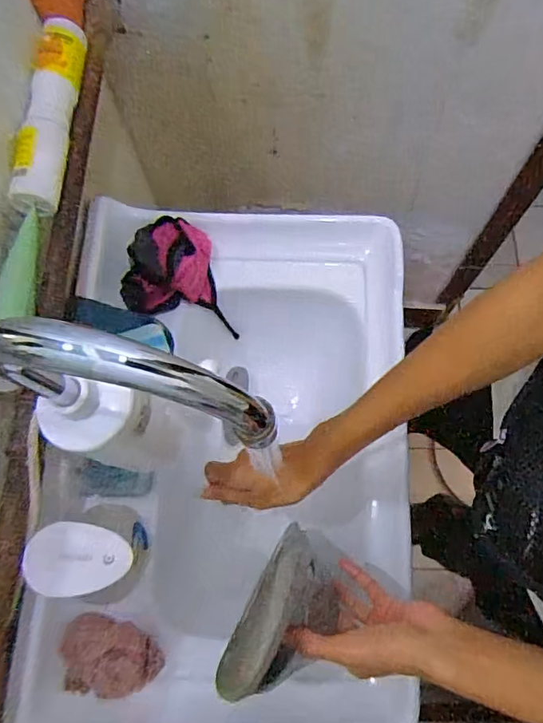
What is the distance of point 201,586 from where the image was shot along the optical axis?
0.633 metres

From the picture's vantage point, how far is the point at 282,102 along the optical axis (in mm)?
748

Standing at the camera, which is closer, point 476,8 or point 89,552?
point 89,552

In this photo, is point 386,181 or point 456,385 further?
point 386,181

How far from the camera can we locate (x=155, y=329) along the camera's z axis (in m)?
0.633

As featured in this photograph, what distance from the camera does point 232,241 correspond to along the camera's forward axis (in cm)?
69.1

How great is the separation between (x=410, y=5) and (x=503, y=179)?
0.400 m

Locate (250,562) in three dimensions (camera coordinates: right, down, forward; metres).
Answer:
(-0.027, 0.268, 0.679)

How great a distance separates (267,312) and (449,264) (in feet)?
1.967

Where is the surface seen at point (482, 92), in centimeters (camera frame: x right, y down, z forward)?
(30.6, -38.8, 72.1)

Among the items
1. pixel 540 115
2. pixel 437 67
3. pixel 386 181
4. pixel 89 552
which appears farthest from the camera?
pixel 386 181

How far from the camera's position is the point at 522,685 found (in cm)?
34.2

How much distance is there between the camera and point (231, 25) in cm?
62.9

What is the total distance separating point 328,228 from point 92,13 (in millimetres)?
371

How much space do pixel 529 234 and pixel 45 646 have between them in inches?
40.53

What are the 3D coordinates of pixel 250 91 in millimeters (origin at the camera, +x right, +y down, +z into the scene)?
(-28, -383, 731)

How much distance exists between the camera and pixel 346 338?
73.2cm

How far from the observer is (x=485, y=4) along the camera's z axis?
23.06 inches

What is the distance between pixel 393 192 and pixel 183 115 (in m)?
0.386

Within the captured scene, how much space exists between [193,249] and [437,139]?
446mm

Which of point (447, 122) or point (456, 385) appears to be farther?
point (447, 122)

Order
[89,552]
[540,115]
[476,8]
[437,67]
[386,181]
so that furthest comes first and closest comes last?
[386,181] > [540,115] > [437,67] > [476,8] > [89,552]

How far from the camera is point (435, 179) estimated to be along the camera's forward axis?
88.6cm
